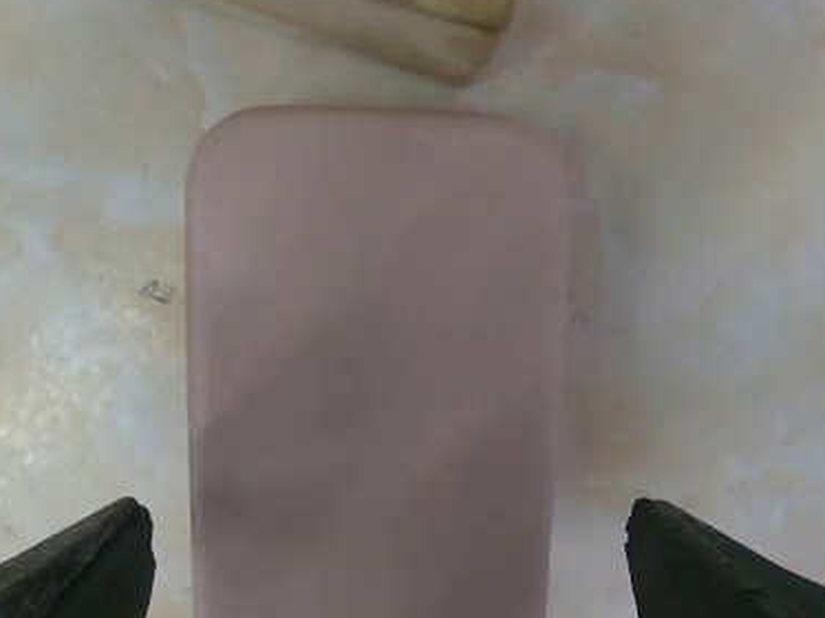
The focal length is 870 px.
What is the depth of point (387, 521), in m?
0.162
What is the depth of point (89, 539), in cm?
12.2
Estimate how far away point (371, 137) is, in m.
0.149
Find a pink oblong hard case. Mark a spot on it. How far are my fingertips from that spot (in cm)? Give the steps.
Where the fingertips would meet: at (395, 518), depth ≈ 14.9 cm
Pink oblong hard case: at (380, 254), depth ≈ 15.3 cm
Forward = object depth − fingertip depth = 15.3 − 14.9 = 0.4 cm
Right of the fingertips ≈ -0.3 cm
Down from the fingertips ≈ -4.6 cm
Straight-line distance = √(forward² + right² + down²) = √(0.4² + (-0.3)² + (-4.6)²) = 4.6 cm
